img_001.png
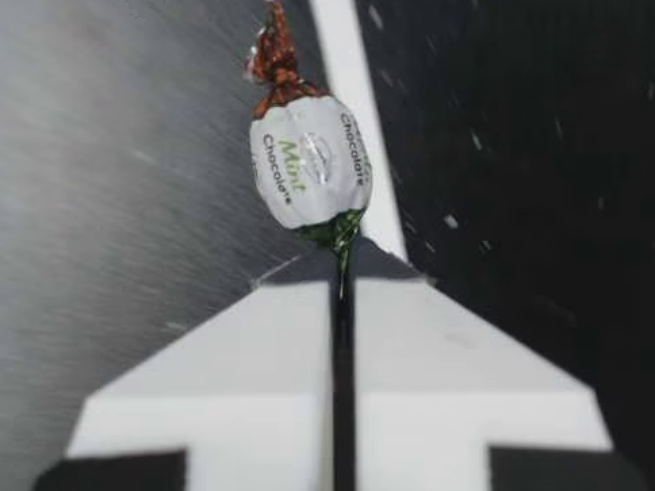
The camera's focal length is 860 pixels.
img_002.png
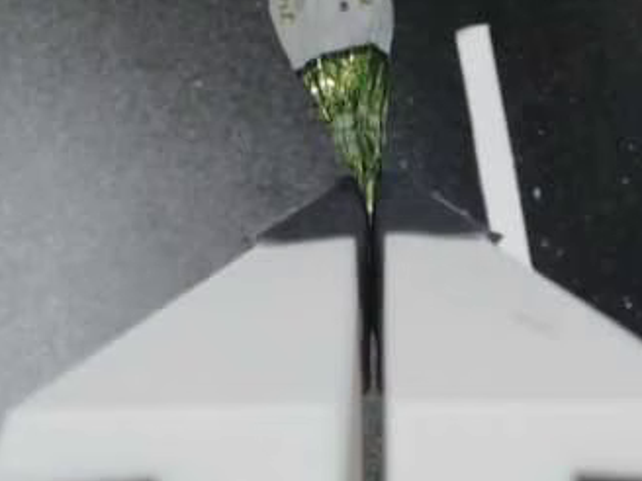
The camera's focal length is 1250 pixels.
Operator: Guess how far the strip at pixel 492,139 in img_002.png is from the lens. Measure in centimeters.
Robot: 39.9 cm
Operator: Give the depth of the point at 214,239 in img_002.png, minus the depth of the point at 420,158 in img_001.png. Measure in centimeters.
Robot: 14.4 cm
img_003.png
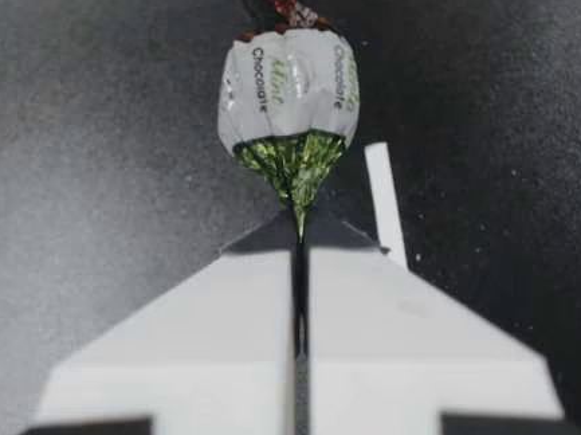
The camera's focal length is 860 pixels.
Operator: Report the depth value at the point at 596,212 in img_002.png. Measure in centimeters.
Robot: 38.7 cm
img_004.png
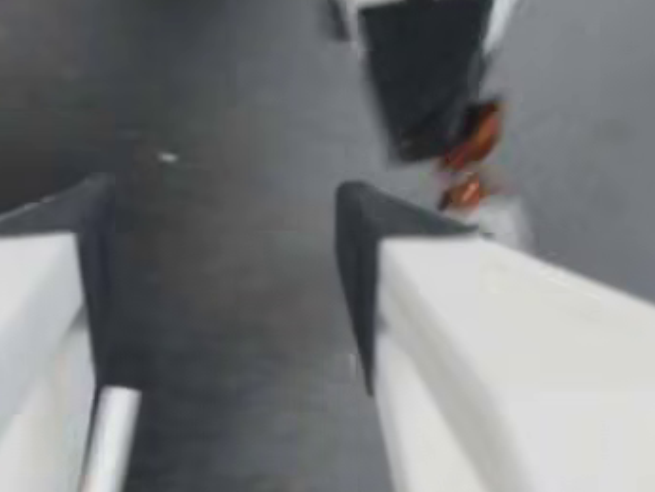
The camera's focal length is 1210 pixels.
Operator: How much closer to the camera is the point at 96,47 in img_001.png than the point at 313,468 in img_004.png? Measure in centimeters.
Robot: 20.5 cm
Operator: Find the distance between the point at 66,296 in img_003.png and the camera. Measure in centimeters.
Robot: 42.1 cm
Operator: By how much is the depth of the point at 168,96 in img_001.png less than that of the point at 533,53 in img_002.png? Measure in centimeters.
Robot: 13.3 cm
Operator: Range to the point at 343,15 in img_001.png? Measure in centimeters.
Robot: 26.2 cm
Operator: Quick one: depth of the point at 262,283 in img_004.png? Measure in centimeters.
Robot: 51.6 cm
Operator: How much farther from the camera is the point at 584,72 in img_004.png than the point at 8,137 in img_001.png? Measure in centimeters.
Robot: 33.8 cm
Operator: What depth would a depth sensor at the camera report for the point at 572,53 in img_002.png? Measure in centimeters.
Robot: 40.0 cm
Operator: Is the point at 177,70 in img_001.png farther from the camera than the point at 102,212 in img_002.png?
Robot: No
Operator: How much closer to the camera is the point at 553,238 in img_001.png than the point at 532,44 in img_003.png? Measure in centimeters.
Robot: 15.6 cm
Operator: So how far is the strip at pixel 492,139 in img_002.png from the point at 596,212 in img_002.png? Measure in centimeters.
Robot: 4.1 cm
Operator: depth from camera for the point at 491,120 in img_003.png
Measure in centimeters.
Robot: 41.2 cm
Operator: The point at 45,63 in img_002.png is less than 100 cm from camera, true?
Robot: Yes
